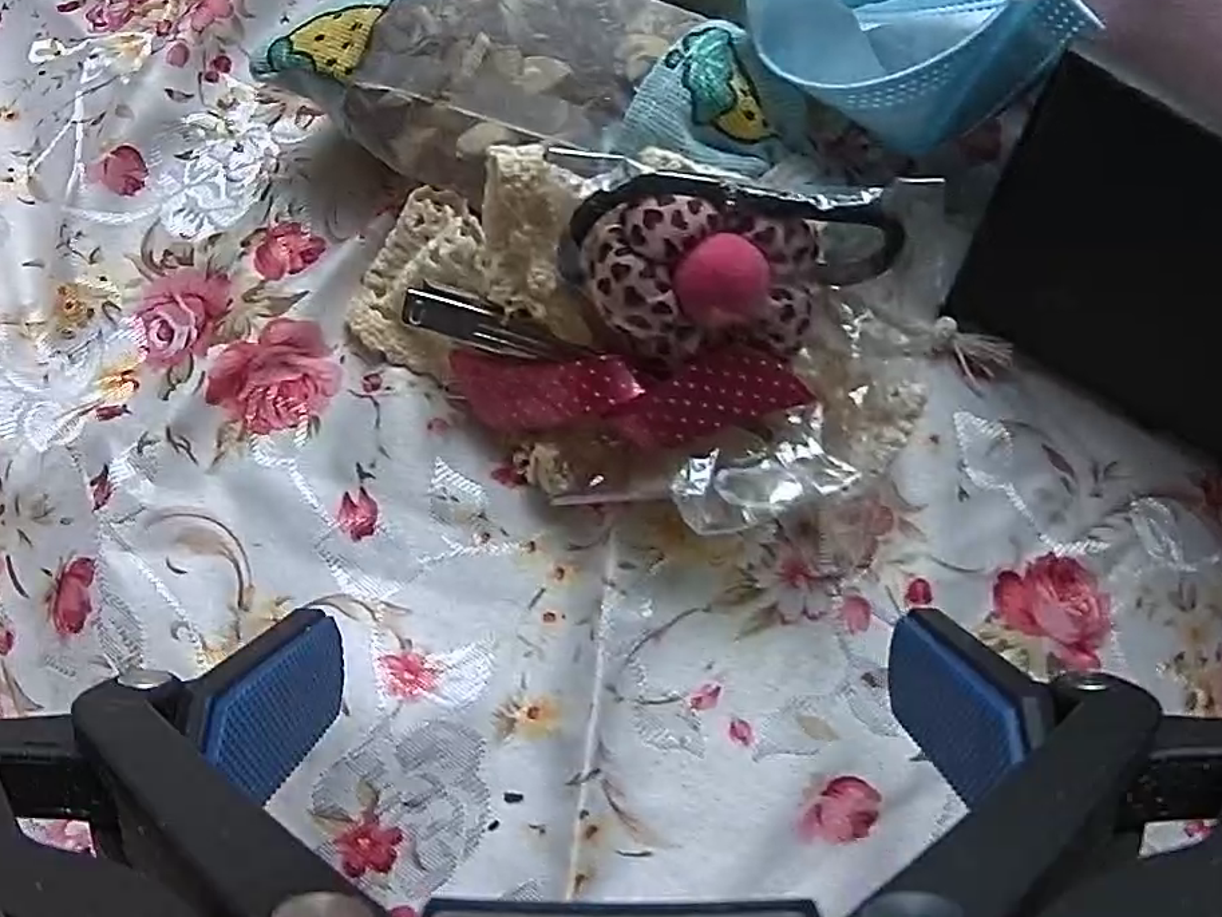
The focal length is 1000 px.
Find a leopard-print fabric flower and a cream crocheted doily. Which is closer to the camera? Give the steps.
Leopard-print fabric flower: at (696, 277), depth ≈ 16.4 cm
Cream crocheted doily: at (451, 271), depth ≈ 18.9 cm
Depths: 16.4 < 18.9
Answer: leopard-print fabric flower
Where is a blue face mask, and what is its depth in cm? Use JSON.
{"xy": [908, 14], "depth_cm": 18.3}
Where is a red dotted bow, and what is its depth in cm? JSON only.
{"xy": [629, 383], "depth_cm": 17.2}
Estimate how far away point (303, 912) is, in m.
0.06
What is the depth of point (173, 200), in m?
0.23
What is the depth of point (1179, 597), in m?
0.18
